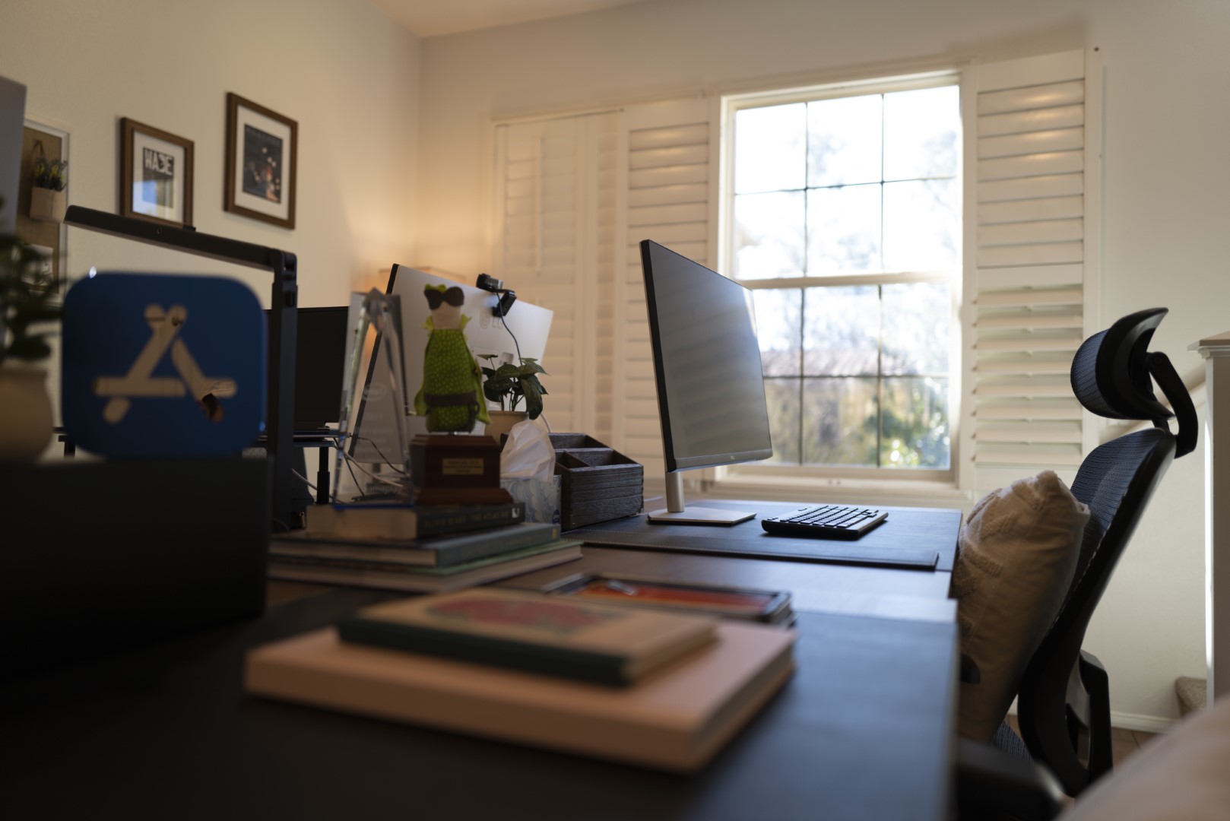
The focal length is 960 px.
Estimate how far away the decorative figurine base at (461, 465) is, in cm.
113.3
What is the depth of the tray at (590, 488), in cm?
172.0
